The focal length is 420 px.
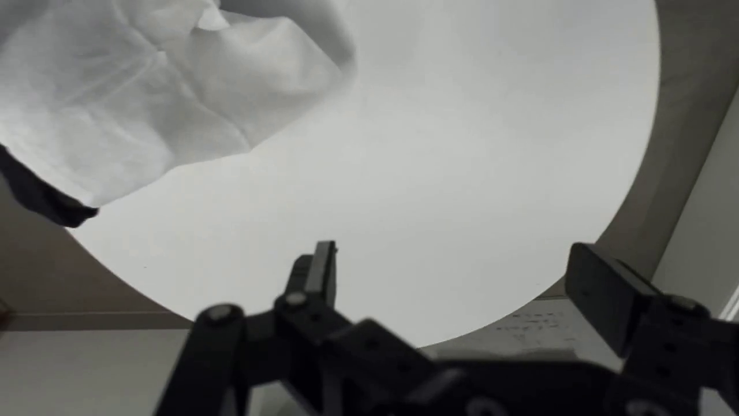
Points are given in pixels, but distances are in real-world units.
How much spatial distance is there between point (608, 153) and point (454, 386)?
1.919ft

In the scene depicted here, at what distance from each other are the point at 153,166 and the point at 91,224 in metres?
0.50

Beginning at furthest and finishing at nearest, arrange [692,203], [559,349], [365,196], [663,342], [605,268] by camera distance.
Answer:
1. [559,349]
2. [692,203]
3. [365,196]
4. [605,268]
5. [663,342]

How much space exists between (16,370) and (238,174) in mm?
2080

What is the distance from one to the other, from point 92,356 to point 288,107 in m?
2.09

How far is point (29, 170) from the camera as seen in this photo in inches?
13.46

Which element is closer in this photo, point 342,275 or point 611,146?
point 611,146

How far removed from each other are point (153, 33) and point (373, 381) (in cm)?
35.7

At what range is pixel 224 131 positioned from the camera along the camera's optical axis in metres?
0.37

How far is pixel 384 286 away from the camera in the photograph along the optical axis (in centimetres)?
75.6

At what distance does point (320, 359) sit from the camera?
0.10 m

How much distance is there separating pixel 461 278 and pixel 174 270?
0.52 metres

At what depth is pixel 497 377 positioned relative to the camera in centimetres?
9.1

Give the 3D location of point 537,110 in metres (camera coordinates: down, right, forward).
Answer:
(-0.128, 0.214, 0.544)

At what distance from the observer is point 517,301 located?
2.453 ft

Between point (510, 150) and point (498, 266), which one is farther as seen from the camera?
point (498, 266)

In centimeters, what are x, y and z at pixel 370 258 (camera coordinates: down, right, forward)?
(8.3, -0.1, 72.0)

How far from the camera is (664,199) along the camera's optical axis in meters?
1.47

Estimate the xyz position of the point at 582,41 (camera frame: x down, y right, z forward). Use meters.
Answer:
(-0.195, 0.247, 0.493)

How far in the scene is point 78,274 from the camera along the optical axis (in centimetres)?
193.2

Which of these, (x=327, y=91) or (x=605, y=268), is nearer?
(x=605, y=268)

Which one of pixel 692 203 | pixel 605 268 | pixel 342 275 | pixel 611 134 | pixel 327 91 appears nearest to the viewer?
pixel 605 268

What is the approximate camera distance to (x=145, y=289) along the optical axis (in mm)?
813
